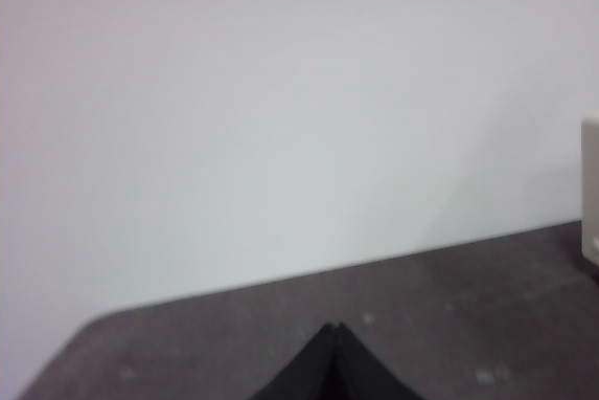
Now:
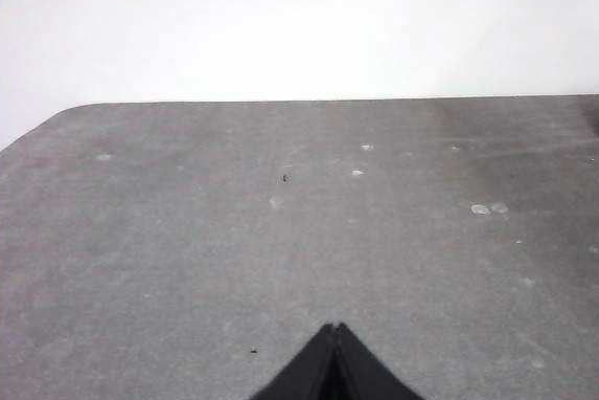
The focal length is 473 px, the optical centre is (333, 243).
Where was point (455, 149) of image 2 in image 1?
[450, 308]
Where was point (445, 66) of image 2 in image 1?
[425, 224]
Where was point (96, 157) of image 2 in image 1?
[121, 376]
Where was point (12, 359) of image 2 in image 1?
out of view
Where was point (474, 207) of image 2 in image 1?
[479, 376]
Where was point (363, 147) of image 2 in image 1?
[364, 319]
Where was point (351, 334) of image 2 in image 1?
on the gripper
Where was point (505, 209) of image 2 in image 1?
[509, 374]
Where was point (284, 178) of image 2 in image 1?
hidden
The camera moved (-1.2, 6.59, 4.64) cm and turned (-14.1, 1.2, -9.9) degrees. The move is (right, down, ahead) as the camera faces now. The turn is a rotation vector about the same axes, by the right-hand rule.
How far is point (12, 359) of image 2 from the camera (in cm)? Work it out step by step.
Match in image 1: out of view, so can't triangulate
Estimated depth ≈ 28.4 cm
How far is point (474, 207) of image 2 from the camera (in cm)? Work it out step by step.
Match in image 1: (479, 376)
Lens distortion: small
With the camera's turn undone = (479, 376) rotated by (14.1, -1.2, 9.9) degrees = (448, 277)
Shift in y = 277 − 207 = 70 px
Pixels from centre = 277 − 243 = 34 px
Depth = (focal length × move down − pixels from centre × move ahead) ÷ shift = (473 × 6.59 − 34 × 4.64) ÷ 70 = (3117.07 − 157.76) ÷ 70 = 2959.31 ÷ 70 = 42.3 cm
